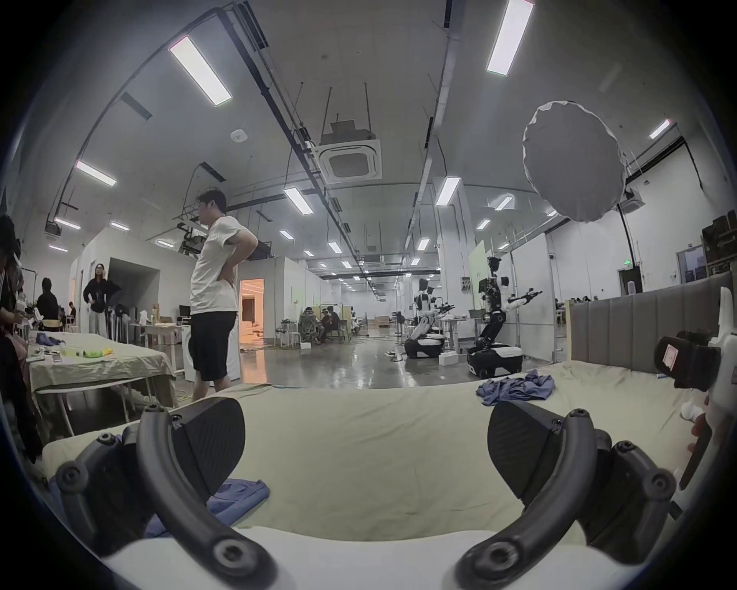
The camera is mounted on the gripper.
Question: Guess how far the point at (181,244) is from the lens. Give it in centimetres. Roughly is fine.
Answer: 500 cm

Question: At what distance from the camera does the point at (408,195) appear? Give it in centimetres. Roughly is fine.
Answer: 675 cm

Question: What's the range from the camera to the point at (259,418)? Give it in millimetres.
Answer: 629 mm

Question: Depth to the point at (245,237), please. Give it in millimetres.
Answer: 1063 mm

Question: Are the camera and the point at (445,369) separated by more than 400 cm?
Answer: nope

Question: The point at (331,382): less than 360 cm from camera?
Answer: yep

